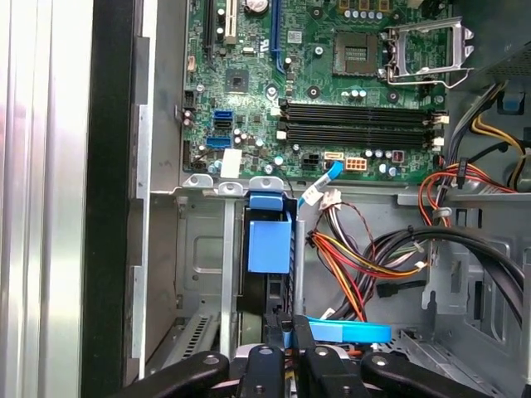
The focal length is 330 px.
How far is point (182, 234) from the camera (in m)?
0.32
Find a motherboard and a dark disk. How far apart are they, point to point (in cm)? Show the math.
Motherboard: at (288, 87), depth ≈ 30.2 cm
Dark disk: at (314, 91), depth ≈ 30.2 cm
Gap in the image plane ≈ 2.4 cm
Depth gap = 30.2 - 30.2 = 0.0 cm
Distance = sqrt(gap in the image plane^2 + depth gap^2) = sqrt(2.4^2 + 0.0^2) = 2.4 cm
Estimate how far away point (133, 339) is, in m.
0.15
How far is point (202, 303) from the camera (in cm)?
31.8
